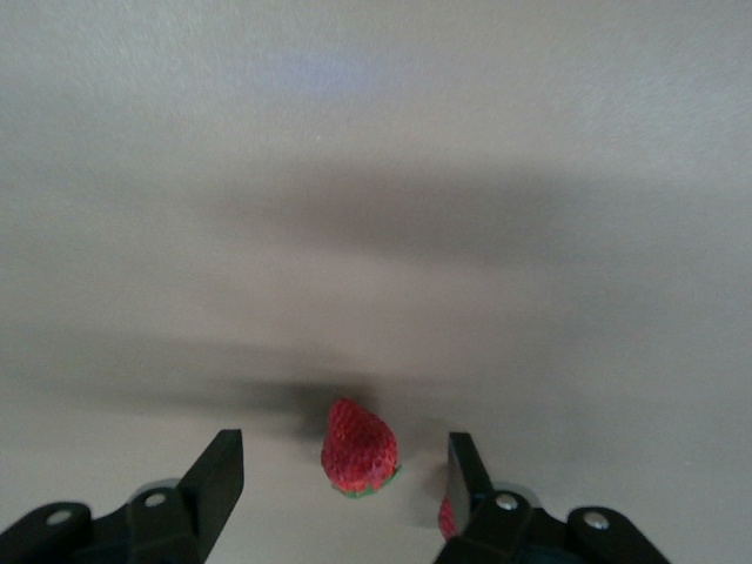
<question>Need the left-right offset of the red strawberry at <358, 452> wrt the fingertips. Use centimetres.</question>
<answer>Right 0.3 centimetres</answer>
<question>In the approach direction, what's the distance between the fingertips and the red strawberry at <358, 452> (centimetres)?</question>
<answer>1.0 centimetres</answer>
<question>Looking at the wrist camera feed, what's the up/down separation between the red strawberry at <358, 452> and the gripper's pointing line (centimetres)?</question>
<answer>Down 0.7 centimetres</answer>
